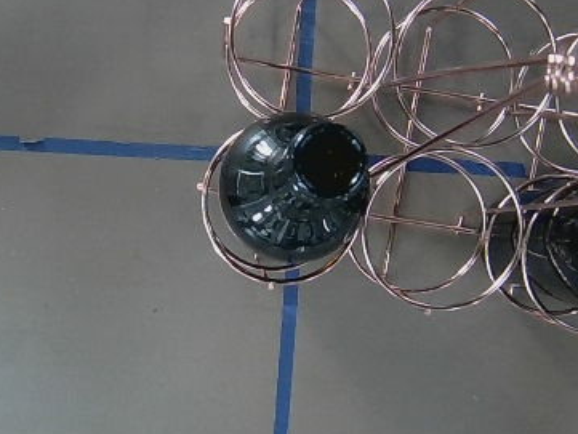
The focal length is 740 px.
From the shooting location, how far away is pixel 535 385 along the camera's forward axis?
1.727 feet

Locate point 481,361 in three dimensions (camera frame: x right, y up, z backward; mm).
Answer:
(133, -100, -522)

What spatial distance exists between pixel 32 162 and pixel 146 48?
108mm

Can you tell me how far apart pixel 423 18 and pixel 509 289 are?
18.9 centimetres

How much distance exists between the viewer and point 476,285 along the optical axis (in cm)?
51.7

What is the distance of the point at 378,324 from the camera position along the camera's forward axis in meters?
0.52

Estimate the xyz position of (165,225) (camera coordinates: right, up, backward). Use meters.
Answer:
(-0.084, -0.005, -0.499)

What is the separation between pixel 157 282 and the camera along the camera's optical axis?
1.644 feet

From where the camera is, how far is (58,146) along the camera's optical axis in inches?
19.29

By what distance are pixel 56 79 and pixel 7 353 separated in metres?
0.19

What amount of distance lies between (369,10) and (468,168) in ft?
0.41

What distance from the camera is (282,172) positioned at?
0.27 metres

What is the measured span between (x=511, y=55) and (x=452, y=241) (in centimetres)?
13.0

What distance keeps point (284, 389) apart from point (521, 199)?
20.2cm

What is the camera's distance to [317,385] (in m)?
0.51

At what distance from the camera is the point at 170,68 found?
49.3 centimetres

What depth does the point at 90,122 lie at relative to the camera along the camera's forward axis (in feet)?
1.61

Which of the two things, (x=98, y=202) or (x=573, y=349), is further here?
(x=573, y=349)

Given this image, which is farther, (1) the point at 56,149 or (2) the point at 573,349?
(2) the point at 573,349

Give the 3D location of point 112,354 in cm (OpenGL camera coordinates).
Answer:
(-12.2, -9.5, -50.1)
